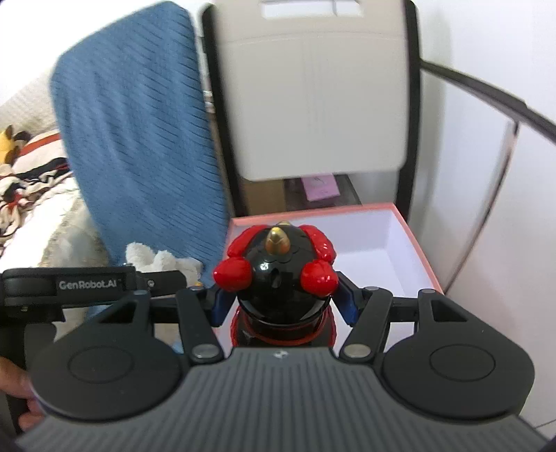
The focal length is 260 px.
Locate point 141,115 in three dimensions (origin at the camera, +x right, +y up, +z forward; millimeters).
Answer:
(-240, 180, 361)

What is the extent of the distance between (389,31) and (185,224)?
489mm

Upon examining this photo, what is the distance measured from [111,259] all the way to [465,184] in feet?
2.517

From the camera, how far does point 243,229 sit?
428mm

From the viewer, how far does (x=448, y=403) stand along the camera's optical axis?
1.36 inches

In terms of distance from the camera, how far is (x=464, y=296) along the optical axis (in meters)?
0.346

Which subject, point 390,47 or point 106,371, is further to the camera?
point 390,47

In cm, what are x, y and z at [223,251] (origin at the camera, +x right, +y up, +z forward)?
(-11.7, -6.0, 49.2)

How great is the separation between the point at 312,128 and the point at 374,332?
1.151 feet

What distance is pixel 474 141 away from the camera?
0.914 ft

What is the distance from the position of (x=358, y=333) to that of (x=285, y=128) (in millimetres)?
353

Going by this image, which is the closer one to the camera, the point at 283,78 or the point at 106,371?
the point at 106,371

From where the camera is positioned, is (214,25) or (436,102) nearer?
(214,25)

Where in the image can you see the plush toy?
(156,259)

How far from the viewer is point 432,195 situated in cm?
42.6

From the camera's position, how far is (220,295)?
0.099 m

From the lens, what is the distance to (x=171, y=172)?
0.415 meters

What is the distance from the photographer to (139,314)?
0.069 meters
